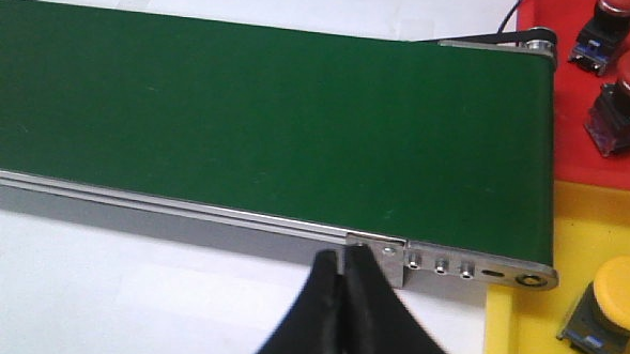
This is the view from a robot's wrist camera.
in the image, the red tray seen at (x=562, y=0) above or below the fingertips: above
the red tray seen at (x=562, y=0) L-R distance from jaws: right 20 cm
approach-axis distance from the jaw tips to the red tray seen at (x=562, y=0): 40 cm
